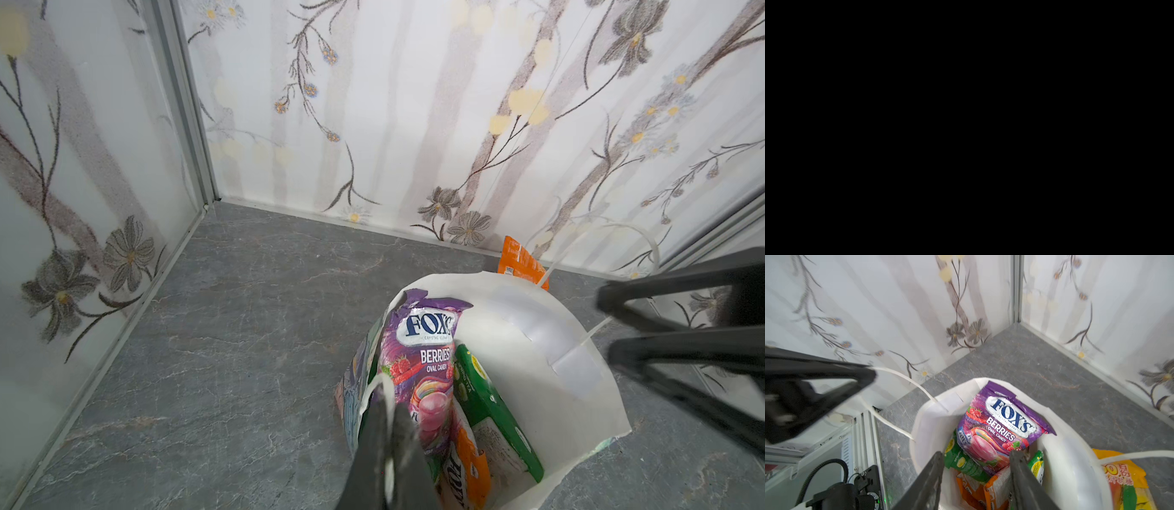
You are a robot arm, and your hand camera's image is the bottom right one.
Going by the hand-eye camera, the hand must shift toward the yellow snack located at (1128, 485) down.
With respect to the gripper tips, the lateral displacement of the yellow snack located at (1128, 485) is 282 millimetres to the right.
